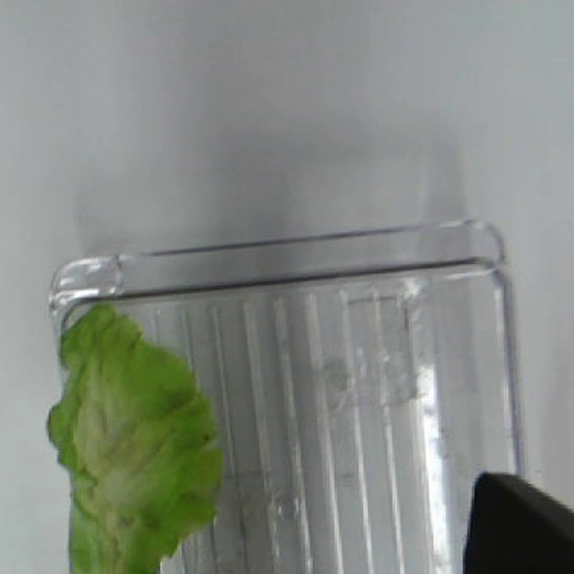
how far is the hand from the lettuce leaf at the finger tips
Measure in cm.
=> 12.9 cm
